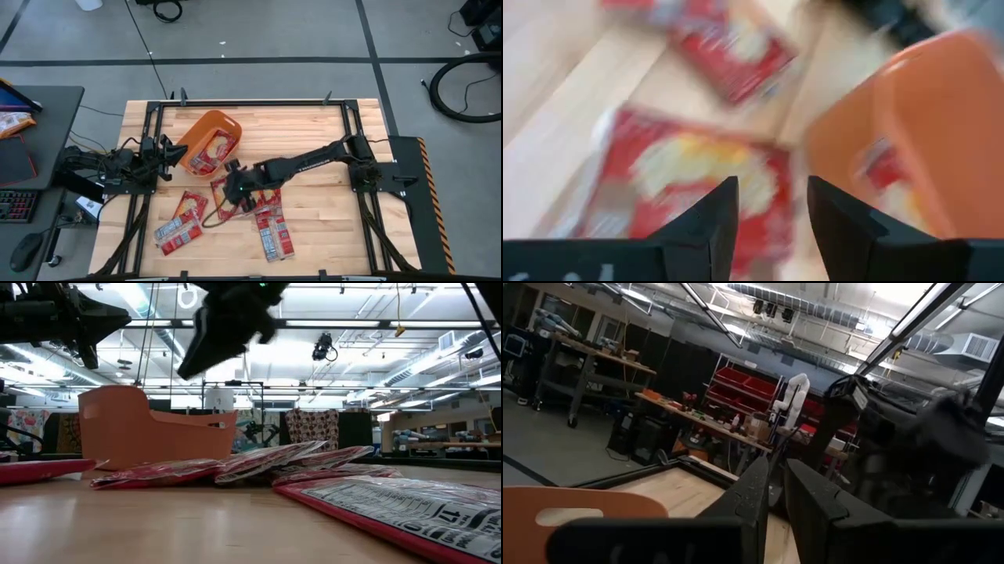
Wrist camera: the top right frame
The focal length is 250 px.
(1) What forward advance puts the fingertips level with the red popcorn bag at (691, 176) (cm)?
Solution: The red popcorn bag at (691, 176): 8.2 centimeters.
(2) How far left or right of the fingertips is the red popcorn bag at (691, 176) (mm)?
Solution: 59 millimeters left.
